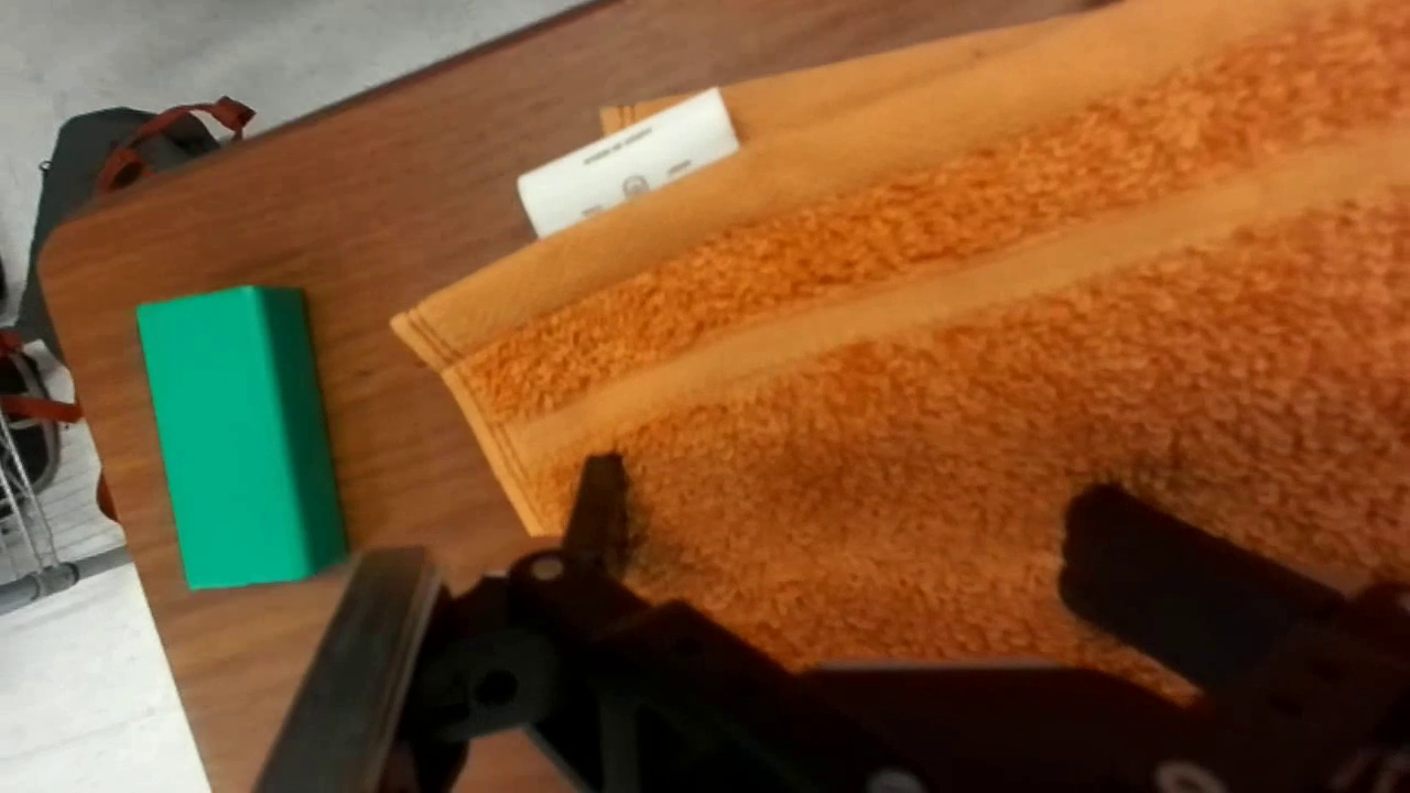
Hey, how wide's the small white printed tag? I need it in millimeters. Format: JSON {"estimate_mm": 13}
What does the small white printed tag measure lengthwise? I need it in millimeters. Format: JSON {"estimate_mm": 44}
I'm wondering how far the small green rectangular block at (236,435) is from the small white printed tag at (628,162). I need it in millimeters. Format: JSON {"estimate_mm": 99}
